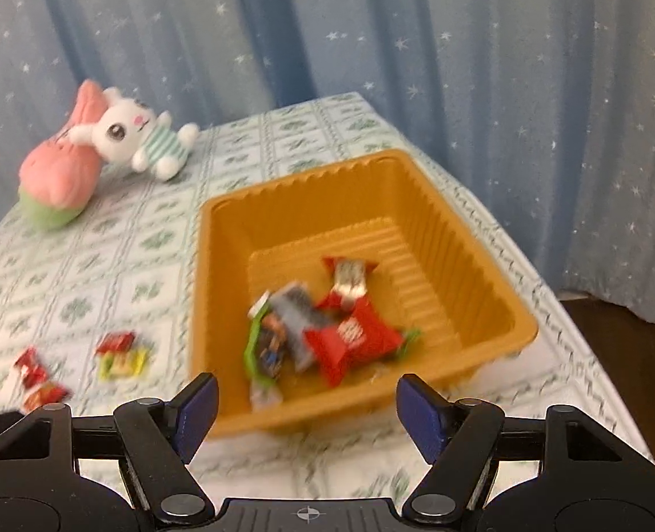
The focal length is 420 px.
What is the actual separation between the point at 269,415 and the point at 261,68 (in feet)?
2.279

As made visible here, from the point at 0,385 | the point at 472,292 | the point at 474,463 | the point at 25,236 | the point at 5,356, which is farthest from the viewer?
the point at 25,236

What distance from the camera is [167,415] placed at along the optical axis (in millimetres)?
91

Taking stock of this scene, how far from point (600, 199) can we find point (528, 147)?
35.1cm

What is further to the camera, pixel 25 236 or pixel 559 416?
pixel 25 236

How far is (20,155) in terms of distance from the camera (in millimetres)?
935

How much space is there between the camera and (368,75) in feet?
2.637

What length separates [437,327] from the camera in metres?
0.327

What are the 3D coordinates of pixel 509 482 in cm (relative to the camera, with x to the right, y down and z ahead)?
(10.5, 12.1, 20.5)

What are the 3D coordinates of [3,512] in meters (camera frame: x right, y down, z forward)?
(-0.048, 0.037, 0.042)

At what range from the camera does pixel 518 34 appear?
67.7cm

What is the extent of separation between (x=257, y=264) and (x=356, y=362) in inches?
7.18

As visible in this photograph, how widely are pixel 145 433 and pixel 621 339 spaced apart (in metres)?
1.408

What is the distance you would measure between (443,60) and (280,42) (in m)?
0.329

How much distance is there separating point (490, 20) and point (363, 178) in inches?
21.54

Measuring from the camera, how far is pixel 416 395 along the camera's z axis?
11.1cm

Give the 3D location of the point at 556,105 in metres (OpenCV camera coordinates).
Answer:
(0.463, -0.324, 0.730)

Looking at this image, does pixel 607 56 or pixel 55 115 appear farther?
pixel 55 115

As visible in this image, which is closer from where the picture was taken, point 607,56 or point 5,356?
point 5,356

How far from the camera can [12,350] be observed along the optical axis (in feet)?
1.327

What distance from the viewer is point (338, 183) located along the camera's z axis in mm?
431

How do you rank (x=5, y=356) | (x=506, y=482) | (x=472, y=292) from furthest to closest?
(x=5, y=356), (x=472, y=292), (x=506, y=482)

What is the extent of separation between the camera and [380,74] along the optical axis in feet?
2.628
